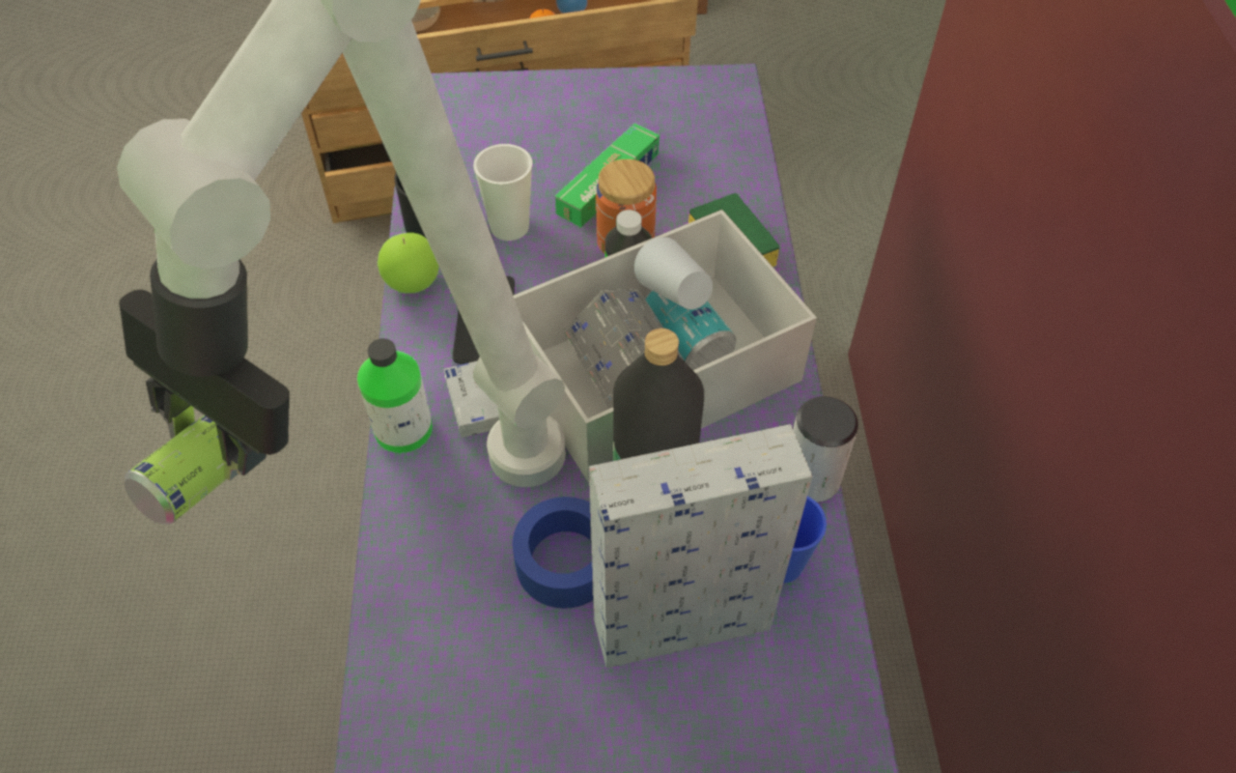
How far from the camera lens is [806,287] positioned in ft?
8.091

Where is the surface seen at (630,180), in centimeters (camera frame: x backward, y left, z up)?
(-138.3, -1.5, 26.2)

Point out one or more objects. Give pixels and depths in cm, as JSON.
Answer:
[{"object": "cup", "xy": [672, 273], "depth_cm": 124.4}, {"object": "jar", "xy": [625, 195], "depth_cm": 136.7}]

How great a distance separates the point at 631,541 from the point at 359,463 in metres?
1.375

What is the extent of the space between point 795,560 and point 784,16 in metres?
2.320

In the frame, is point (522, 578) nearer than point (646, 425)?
No

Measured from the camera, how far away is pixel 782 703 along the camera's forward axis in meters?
1.100

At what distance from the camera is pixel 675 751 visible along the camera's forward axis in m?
1.071

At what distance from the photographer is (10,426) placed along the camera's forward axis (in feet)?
7.329

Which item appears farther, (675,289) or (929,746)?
(929,746)

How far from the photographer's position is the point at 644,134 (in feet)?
5.115

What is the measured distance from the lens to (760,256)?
1.304 m

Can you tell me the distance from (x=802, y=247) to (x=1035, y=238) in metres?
1.188

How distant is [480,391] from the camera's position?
1300 millimetres

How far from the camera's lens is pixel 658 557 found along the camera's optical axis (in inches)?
37.38

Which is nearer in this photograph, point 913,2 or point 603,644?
point 603,644

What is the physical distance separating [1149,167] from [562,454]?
68.4 centimetres

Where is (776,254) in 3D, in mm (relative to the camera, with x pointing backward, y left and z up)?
(-1436, -210, 174)
